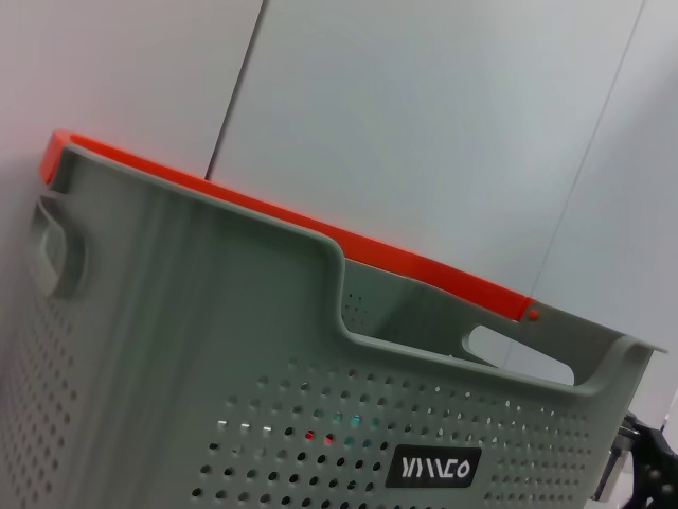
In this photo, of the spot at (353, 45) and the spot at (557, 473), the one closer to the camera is the spot at (557, 473).
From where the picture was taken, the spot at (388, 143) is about 579mm away.
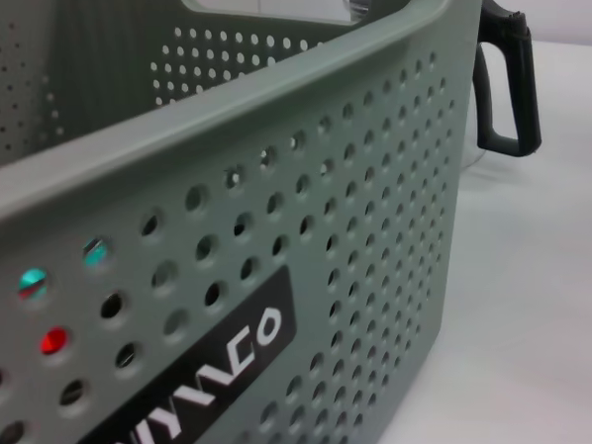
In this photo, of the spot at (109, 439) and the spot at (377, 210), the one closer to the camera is the spot at (109, 439).
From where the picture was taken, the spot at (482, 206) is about 390mm away.
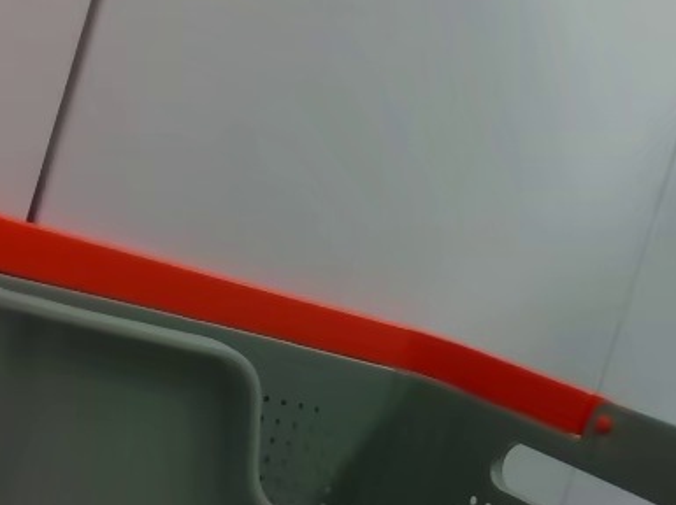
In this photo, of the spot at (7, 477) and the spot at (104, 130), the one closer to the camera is the spot at (7, 477).
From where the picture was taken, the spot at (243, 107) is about 527mm away.
